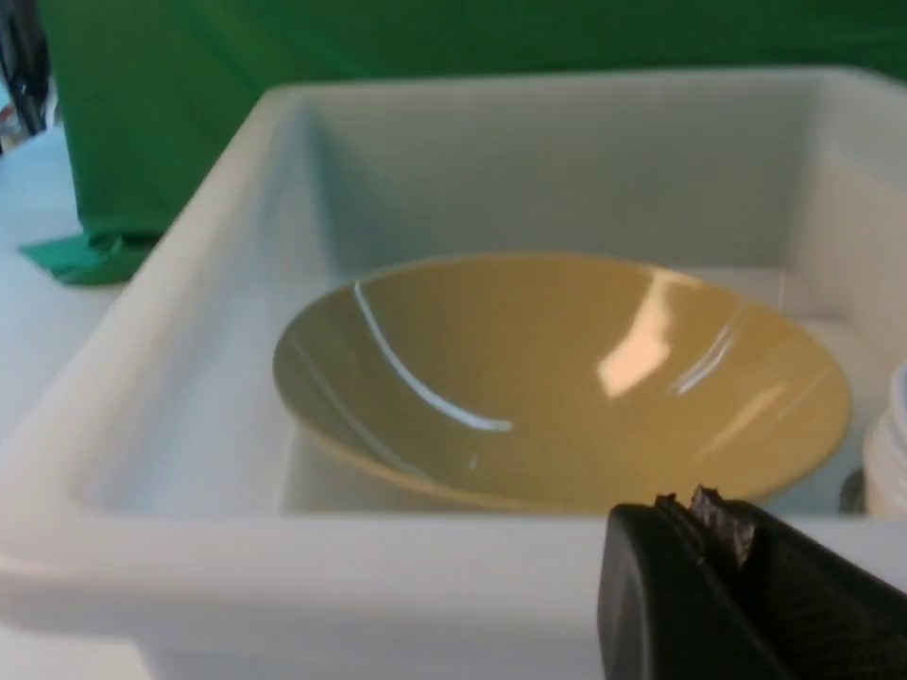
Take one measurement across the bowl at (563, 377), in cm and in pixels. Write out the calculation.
Physical size: about 21.1 cm
Edge pixels: (273, 369), (850, 398)
Size in pixels = sqrt((850 - 273)^2 + (398 - 369)^2) = 578 px
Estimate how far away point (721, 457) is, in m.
0.344
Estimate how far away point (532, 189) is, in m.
0.614
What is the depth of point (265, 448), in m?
0.367
